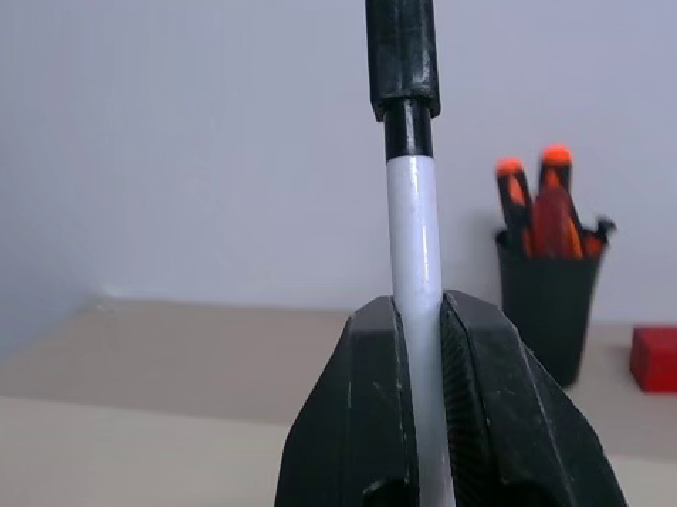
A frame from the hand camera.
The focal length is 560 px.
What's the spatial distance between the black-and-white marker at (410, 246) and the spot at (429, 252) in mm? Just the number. 3
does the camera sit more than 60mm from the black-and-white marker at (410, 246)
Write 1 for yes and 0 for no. 1
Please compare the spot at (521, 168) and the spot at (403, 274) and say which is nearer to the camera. spot at (403, 274)
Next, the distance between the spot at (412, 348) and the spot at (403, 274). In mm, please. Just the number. 13
